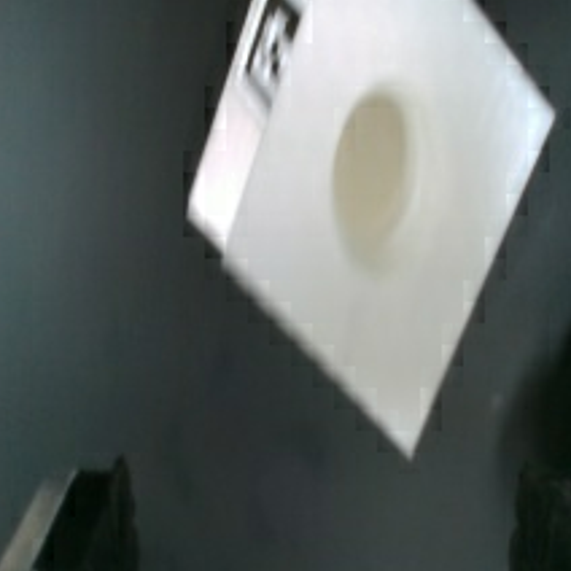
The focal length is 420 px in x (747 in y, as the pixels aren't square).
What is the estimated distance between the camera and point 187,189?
0.162 meters

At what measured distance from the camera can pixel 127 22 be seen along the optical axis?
0.499ft

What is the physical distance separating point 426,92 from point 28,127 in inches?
5.54

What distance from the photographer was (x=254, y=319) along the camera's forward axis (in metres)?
0.171

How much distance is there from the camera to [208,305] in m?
0.169

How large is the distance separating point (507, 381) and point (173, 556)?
14.8 centimetres

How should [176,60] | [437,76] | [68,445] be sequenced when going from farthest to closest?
[68,445] → [176,60] → [437,76]

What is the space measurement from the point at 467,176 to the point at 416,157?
12 millimetres

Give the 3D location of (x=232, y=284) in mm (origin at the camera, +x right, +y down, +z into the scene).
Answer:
(-21, 0, 168)

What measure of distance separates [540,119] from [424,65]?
0.028m

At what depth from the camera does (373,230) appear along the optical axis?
105 mm

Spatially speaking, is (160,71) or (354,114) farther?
(160,71)

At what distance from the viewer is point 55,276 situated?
0.548ft

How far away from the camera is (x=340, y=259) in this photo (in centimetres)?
10.1

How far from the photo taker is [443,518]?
0.610 feet

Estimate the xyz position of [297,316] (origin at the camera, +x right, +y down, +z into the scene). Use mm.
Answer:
(3, 4, 103)

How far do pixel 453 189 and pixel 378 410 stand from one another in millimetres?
35

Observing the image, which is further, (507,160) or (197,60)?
(197,60)

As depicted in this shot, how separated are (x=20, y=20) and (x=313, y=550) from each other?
0.163 m

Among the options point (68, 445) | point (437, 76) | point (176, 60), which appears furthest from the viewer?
point (68, 445)

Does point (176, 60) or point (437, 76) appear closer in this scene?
point (437, 76)

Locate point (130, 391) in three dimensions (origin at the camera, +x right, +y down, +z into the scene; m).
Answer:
(-0.063, 0.024, 0.175)

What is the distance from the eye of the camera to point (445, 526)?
187mm
